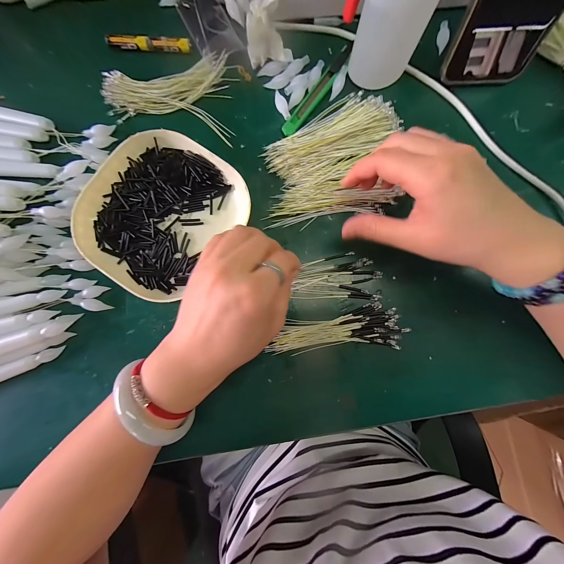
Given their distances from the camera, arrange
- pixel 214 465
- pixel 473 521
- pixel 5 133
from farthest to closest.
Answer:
1. pixel 214 465
2. pixel 5 133
3. pixel 473 521

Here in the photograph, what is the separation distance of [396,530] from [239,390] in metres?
0.171

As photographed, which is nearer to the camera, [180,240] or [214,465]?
[180,240]

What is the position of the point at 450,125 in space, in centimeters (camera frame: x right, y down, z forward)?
(16.9, -15.6, 23.9)

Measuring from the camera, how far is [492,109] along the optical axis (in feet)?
0.797

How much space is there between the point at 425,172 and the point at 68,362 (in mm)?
325

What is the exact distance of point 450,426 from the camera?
36.1 centimetres

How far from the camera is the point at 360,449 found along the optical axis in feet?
0.978

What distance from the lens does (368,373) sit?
22.0 cm

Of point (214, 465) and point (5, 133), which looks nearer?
point (5, 133)

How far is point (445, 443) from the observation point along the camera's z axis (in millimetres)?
357

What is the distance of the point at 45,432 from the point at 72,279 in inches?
5.64

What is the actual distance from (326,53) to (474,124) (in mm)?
166

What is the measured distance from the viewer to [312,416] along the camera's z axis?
211 mm

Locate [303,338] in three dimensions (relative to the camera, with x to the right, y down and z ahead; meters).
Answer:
(0.020, 0.051, 0.216)

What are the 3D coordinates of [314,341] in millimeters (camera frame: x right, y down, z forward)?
(29, 53, 215)

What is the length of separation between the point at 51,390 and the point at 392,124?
1.316 ft

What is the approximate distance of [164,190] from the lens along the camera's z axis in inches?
8.84

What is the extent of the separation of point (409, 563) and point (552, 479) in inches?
28.36

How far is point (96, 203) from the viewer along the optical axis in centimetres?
22.4

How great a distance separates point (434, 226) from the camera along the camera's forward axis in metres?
0.156

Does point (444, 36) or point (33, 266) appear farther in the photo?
point (444, 36)

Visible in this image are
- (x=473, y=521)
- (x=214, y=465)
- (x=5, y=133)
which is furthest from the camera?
(x=214, y=465)
